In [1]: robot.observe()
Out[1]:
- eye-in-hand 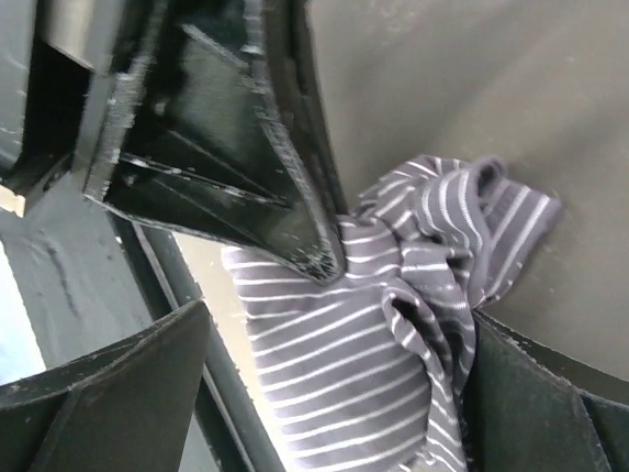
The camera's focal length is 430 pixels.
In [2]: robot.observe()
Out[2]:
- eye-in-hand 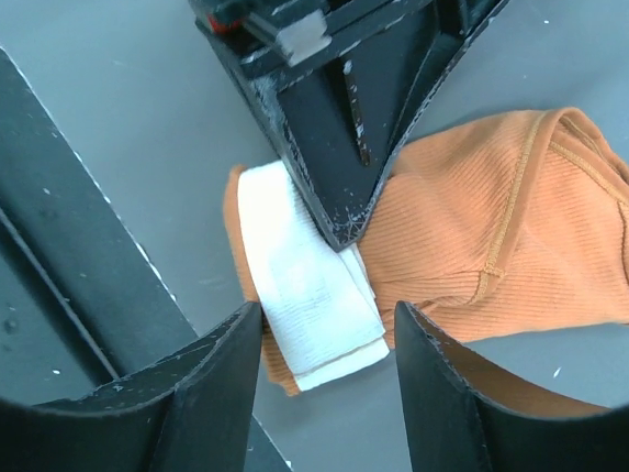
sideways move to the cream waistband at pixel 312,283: Left by 6 mm
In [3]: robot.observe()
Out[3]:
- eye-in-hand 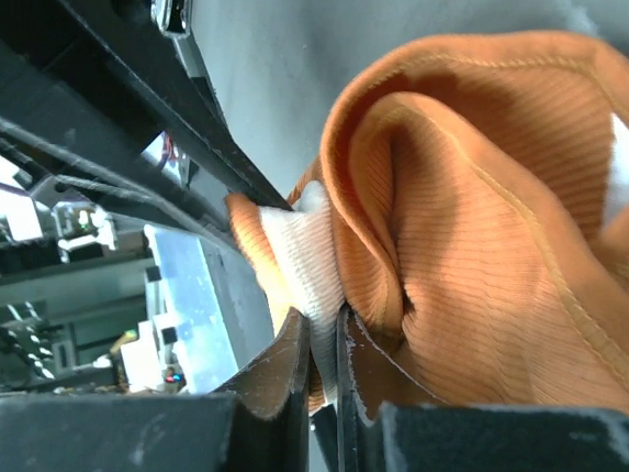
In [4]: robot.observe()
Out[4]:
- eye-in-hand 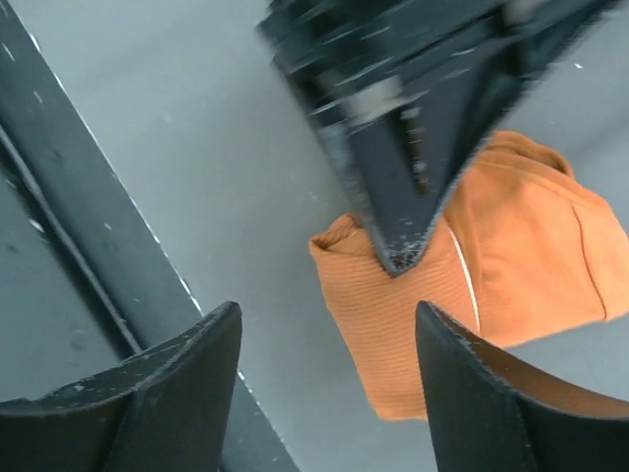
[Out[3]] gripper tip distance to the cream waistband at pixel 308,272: 37 mm
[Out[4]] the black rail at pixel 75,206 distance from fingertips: 130 mm
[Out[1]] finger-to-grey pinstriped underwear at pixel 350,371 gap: 22 mm
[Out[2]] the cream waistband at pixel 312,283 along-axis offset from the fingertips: 9 mm
